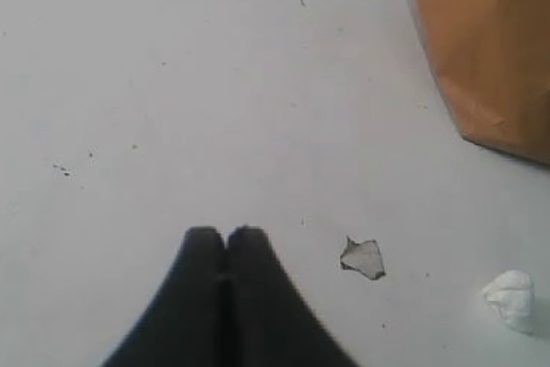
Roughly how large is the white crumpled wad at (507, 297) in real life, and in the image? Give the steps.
Actual size ≈ 2.3 cm
Endpoints: (507, 270), (507, 326)
Size in pixels = 326 − 270 = 56 px
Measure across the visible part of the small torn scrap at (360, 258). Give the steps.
Actual size ≈ 1.9 cm
Endpoints: (341, 257), (382, 260)
Size in pixels = √((382 − 341)² + (260 − 257)²) = 41 px
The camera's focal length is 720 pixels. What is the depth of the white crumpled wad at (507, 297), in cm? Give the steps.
Depth = focal length × actual size ÷ size in pixels = 720 × 2.3 ÷ 56 = 29.6 cm
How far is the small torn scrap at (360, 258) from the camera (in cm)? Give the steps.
Depth = focal length × actual size ÷ size in pixels = 720 × 1.9 ÷ 41 = 33.4 cm
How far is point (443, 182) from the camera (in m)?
0.369
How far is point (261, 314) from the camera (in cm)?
8.7
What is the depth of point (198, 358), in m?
0.078
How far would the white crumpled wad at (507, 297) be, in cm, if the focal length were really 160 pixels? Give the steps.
Depth = focal length × actual size ÷ size in pixels = 160 × 2.3 ÷ 56 = 6.6 cm
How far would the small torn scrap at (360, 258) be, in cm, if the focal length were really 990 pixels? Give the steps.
Depth = focal length × actual size ÷ size in pixels = 990 × 1.9 ÷ 41 = 45.9 cm
